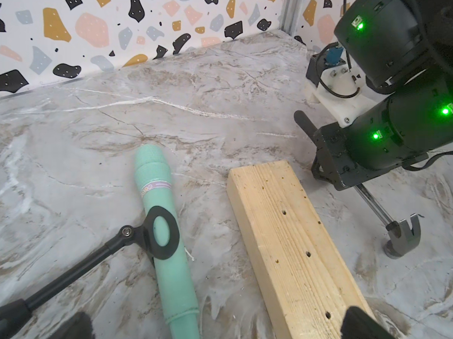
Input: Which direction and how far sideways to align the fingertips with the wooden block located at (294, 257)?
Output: right: 0.075 m
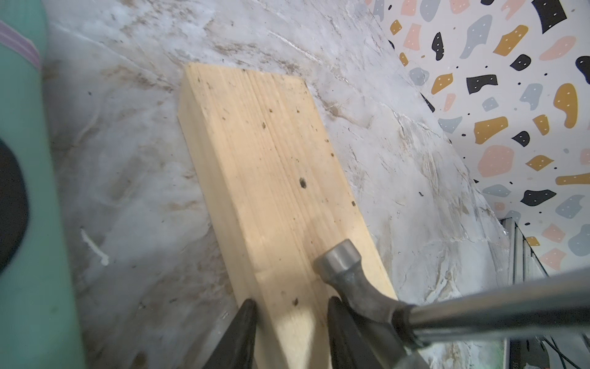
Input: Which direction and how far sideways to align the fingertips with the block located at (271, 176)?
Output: left: 0.010 m
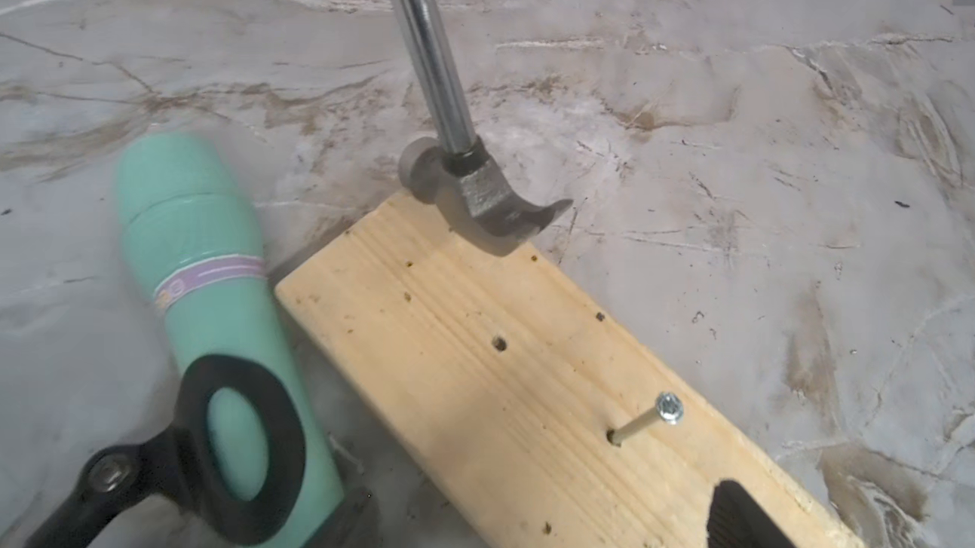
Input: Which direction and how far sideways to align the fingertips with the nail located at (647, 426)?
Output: right: 0.032 m
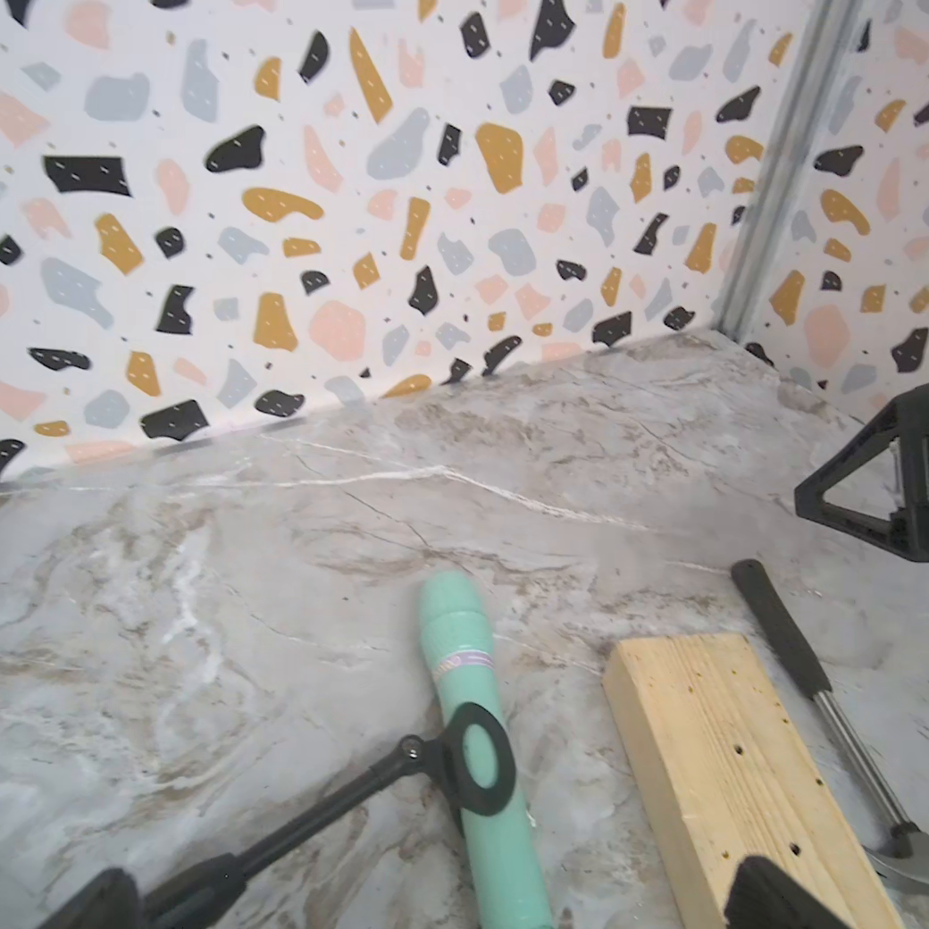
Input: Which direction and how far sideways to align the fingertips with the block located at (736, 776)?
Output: right: 0.150 m
